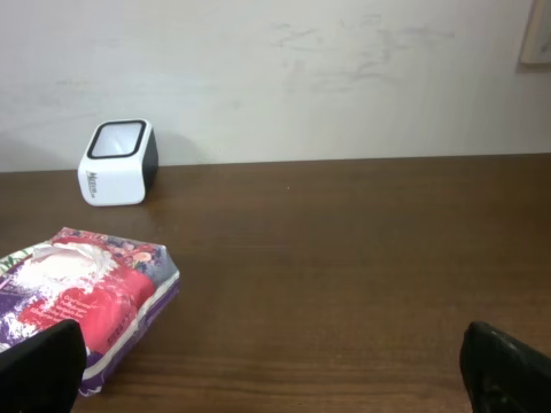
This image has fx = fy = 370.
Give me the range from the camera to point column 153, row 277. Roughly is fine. Around 310 mm.
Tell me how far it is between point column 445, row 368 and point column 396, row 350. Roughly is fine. About 36 mm, straight-line.
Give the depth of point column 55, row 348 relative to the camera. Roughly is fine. About 83 mm.
